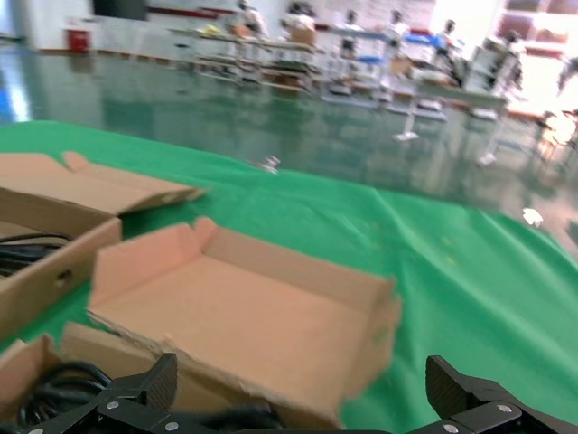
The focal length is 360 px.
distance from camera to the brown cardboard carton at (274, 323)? 33.9 centimetres
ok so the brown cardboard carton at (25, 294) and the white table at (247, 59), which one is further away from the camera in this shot The white table
